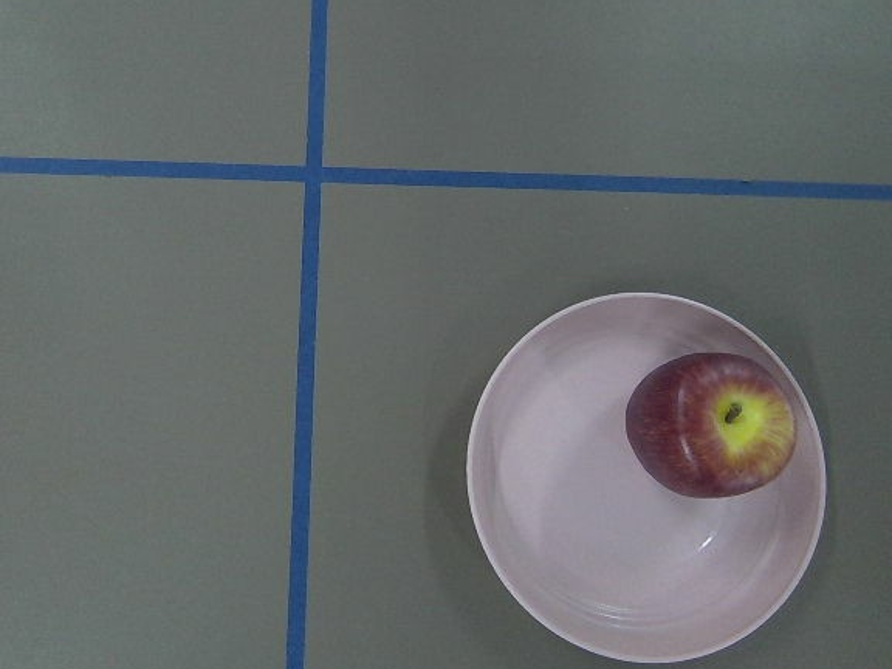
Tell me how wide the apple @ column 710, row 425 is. 7.8 cm
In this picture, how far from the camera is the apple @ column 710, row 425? 35.4 cm
